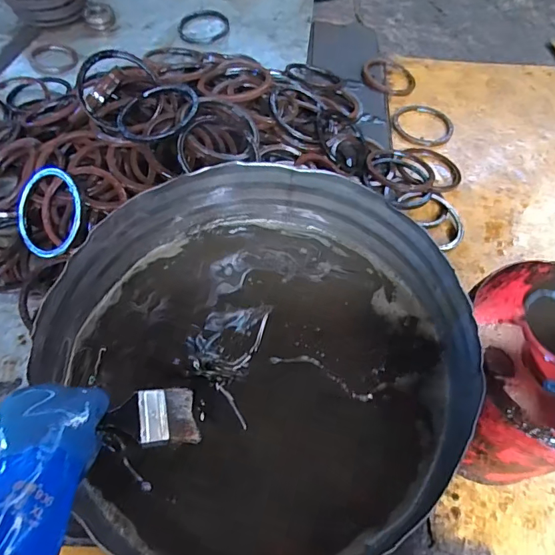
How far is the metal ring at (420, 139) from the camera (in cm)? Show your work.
Opposite edges: (390, 121), (453, 130)
Physical size ≈ 21.4 cm
Size in pixels = √((453 - 390)² + (130 - 121)²) = 64 px
Focal length ≈ 450 px
Depth = focal length · physical size / size in pixels = 450 · 21.4 / 64 = 150.5 cm
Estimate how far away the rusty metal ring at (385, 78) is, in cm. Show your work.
Opposite edges: (362, 66), (415, 87)
Physical size ≈ 20.7 cm
Size in pixels = √((415 - 362)² + (87 - 66)²) = 57 px
Depth = focal length · physical size / size in pixels = 450 · 20.7 / 57 = 163.4 cm
